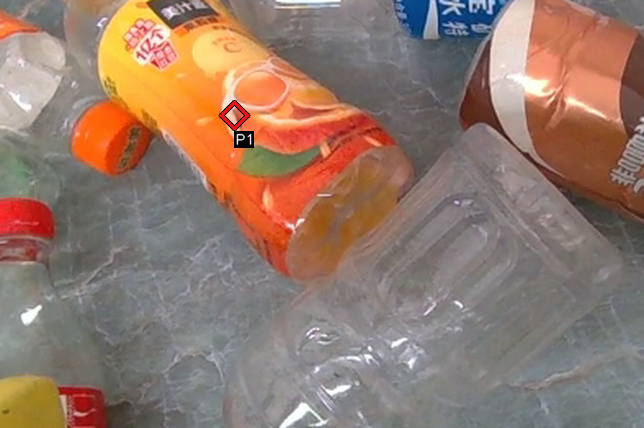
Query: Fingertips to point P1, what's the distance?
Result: 14.9 centimeters.
